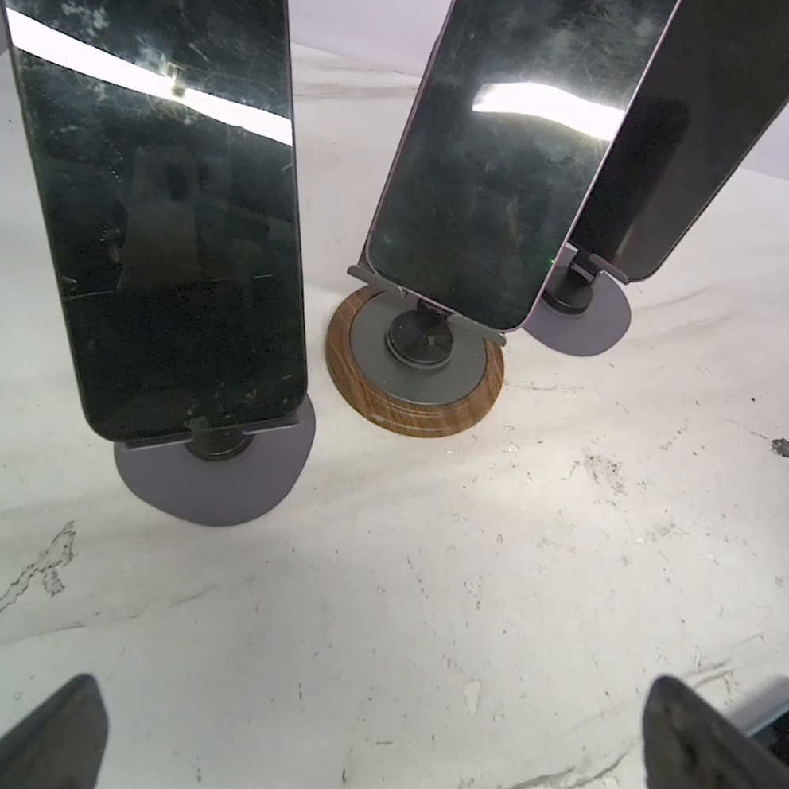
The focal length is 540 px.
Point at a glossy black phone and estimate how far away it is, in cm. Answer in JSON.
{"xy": [565, 1], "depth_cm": 18.1}
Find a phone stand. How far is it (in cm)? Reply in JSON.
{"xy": [215, 478], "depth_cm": 23.0}
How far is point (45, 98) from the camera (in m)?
0.139
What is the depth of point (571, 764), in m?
0.196
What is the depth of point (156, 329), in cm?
16.5
